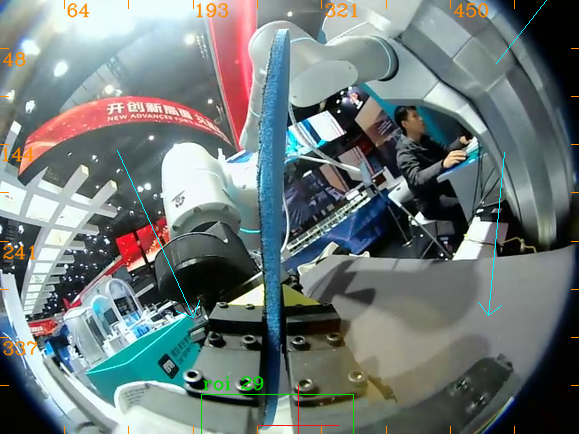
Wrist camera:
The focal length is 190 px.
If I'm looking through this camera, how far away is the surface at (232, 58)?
Approx. 3056 mm
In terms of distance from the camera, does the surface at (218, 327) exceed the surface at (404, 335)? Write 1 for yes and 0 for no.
0
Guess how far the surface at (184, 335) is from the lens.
Approx. 441 mm
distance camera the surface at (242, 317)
Approx. 75 mm
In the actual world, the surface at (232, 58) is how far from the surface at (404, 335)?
Approx. 4823 mm
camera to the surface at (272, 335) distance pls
Approx. 77 mm
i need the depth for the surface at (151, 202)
Approx. 5424 mm
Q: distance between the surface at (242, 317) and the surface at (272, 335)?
Approx. 17 mm
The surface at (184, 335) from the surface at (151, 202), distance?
Approx. 6555 mm
